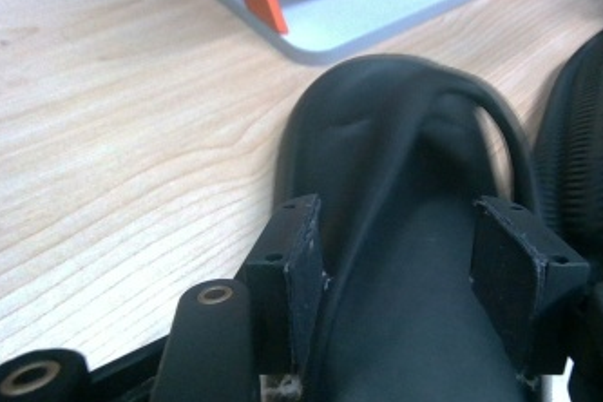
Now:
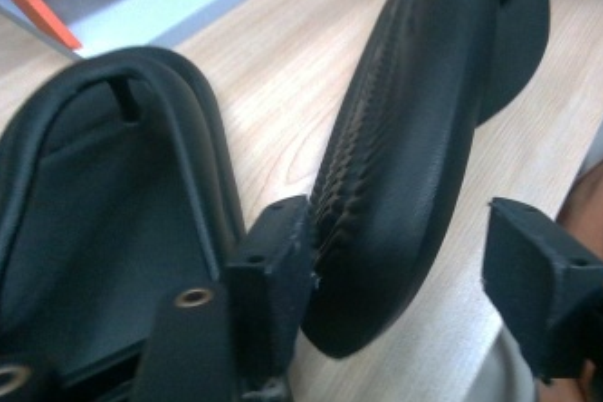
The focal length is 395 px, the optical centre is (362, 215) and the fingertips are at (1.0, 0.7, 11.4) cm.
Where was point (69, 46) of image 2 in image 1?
[278, 30]
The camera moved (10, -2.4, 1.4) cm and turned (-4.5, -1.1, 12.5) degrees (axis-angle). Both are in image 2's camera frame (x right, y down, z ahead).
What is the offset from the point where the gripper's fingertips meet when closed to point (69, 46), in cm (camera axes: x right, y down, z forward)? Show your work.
Match in image 1: (278, 30)
Lens distortion: small
With the camera's turn undone = (278, 30) rotated by (4.5, 1.1, -12.5) degrees = (240, 15)
Parallax in x = 240 − 69 = 171 px
Pixels from centre = 240 − 362 = -122 px
Depth = (focal length × move right − pixels from centre × move ahead) ÷ parallax = (395 × 10 − (-122) × 1.4) ÷ 171 = (3950 − (-170.8)) ÷ 171 = 4120.8 ÷ 171 = 24.1 cm
Right of the camera ≈ -18.1 cm
Down from the camera ≈ -10.5 cm
Offset = (right, down, depth) − fingertips = (-18.1, -10.5, 24.1) − (1.0, 0.7, 11.4) = (-19.1, -11.2, 12.7) cm
If I closed now, would that point be between the fingertips? no
